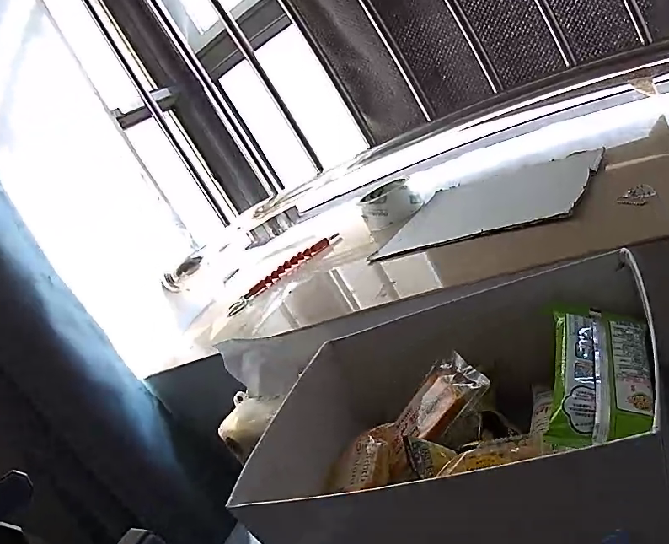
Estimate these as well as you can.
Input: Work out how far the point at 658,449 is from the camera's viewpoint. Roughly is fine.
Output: 20 cm
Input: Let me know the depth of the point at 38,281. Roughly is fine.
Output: 66 cm
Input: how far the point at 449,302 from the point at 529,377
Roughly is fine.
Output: 10 cm
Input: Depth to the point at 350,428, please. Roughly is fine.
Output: 48 cm
